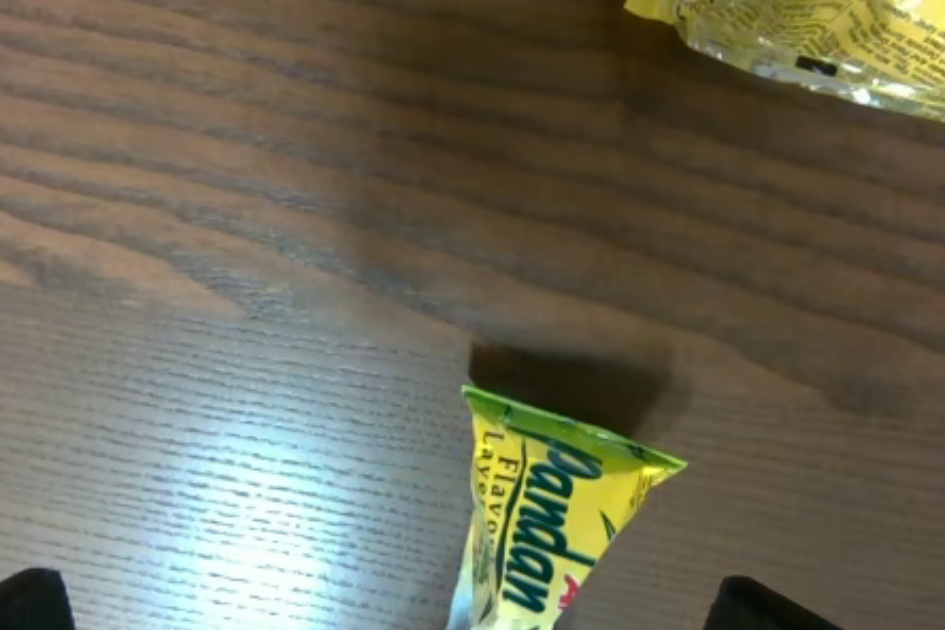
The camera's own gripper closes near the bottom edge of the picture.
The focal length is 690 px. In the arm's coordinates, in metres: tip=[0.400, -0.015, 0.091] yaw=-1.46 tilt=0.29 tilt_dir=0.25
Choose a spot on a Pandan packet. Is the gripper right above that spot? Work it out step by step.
Pandan packet: pixel (562, 477)
Going straight down, the gripper lands at: (392, 424)
Gap right in the image ≈ 0.042 m
Gap up in the image ≈ -0.005 m
Image right, in the arm's axes = (cos(yaw), sin(yaw)) = (cos(-1.46), sin(-1.46)) = (0.111, -0.994)
Image up, in the arm's axes = (-sin(yaw), cos(yaw)) = (0.994, 0.111)
Move = gap right · image right + gap up · image up = 0.042 · (0.111, -0.994) + (-0.005) · (0.994, 0.111) = (0.000, -0.042) m
New position = tip + move = (0.400, -0.015) + (0.000, -0.042) = (0.400, -0.057) m
Length of the move = √(0.000² + (-0.042)²) = 0.042 m
Lined up (within 0.02 m)? 0.042 ≥ 0.02, so no
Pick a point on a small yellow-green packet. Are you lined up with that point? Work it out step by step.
Small yellow-green packet: pixel (926, 47)
Going straight down, the gripper lands at: (392, 424)
Gap right in the image ≈ 0.115 m
Gap up in the image ≈ 0.094 m
Image right, in the arm's axes = (cos(yaw), sin(yaw)) = (cos(-1.46), sin(-1.46)) = (0.111, -0.994)
Image up, in the arm's axes = (-sin(yaw), cos(yaw)) = (0.994, 0.111)
Move = gap right · image right + gap up · image up = 0.115 · (0.111, -0.994) + 0.094 · (0.994, 0.111) = (0.106, -0.104) m
New position = tip + move = (0.400, -0.015) + (0.106, -0.104) = (0.506, -0.119) m
Length of the move = √(0.106² + (-0.104)²) = 0.148 m
Lined up (within 0.02 m)? 0.148 ≥ 0.02, so no
